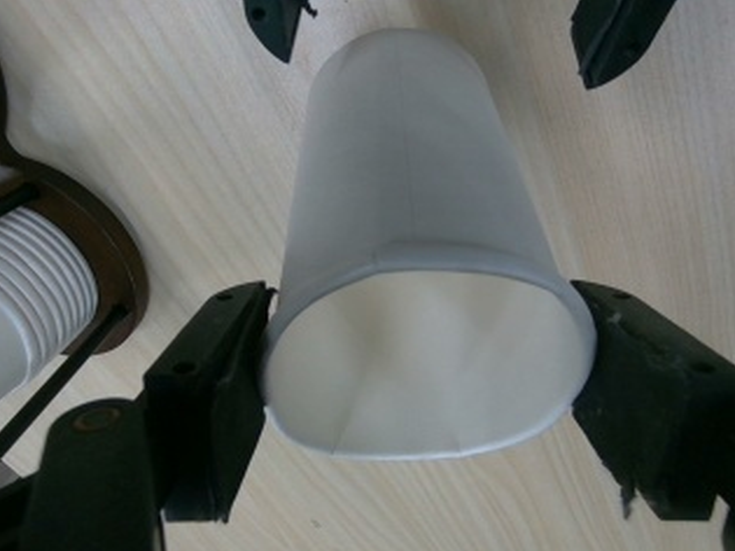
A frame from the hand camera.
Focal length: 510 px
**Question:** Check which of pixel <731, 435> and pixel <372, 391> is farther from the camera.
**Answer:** pixel <372, 391>

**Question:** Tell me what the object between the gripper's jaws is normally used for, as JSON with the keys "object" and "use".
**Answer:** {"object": "paper cup", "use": "holding drinks"}

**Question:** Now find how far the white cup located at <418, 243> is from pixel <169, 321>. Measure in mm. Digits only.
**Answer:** 221

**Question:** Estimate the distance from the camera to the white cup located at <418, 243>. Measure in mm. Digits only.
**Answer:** 66

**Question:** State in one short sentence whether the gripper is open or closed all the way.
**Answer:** The gripper is open, with its lower jaws on either side of a cup's rim.

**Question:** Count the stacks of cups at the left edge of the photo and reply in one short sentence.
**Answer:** There is one stack of cups at the left edge.

